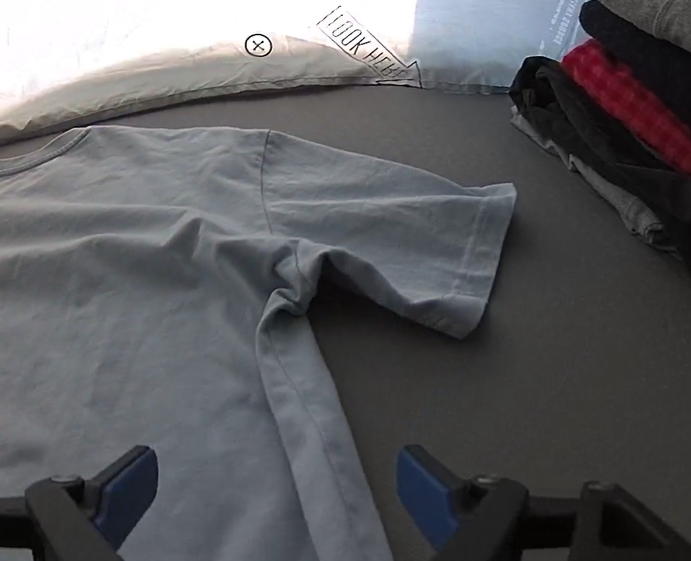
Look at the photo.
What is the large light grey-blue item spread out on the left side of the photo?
A short-sleeved T-shirt
Farther one, the dark grey worktop seen at <582, 400> or the spot at pixel <128, 266>?
The spot at pixel <128, 266> is deeper.
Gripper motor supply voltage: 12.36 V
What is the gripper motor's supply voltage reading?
The gripper motor's supply voltage reads 12.36 V.
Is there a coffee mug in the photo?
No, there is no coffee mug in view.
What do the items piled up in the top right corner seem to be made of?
Fabric
